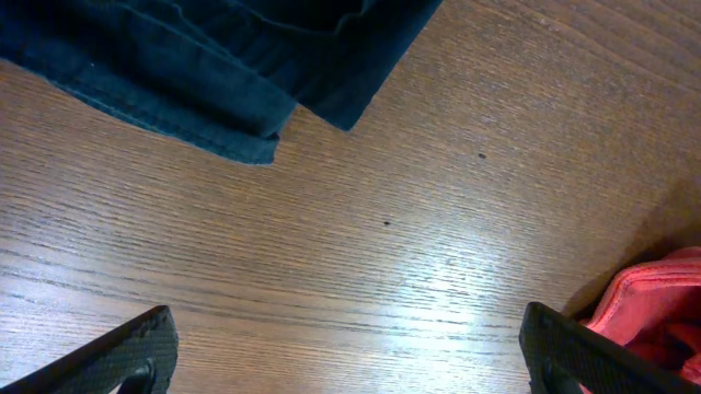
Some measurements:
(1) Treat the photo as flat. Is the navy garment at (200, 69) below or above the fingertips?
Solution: In the photo, the navy garment at (200, 69) is above the fingertips.
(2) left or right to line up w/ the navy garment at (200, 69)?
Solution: Pretty sure it's left.
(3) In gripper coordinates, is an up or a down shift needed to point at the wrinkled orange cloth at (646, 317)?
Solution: Move the gripper down.
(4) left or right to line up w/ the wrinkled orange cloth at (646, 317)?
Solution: Pretty sure it's right.
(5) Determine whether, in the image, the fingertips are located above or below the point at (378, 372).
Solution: In the image, the fingertips are above the point at (378, 372).
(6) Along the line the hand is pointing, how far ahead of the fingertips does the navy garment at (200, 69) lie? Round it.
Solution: Looks like 4 cm.
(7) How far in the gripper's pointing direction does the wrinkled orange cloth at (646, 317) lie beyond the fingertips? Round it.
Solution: Something like 9 cm.
